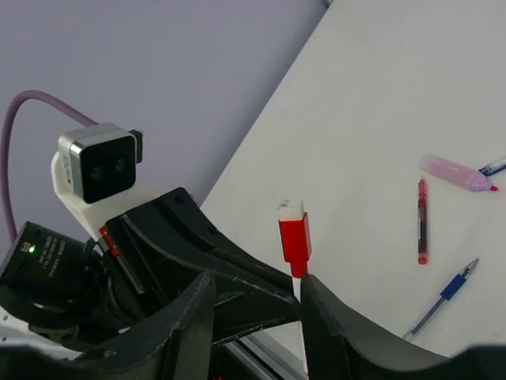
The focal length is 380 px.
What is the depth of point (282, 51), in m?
0.847
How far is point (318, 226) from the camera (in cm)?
56.0
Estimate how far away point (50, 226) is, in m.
0.665
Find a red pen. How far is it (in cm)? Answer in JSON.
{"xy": [423, 193], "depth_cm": 46.9}
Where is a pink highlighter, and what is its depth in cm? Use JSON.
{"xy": [467, 178], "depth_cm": 43.5}
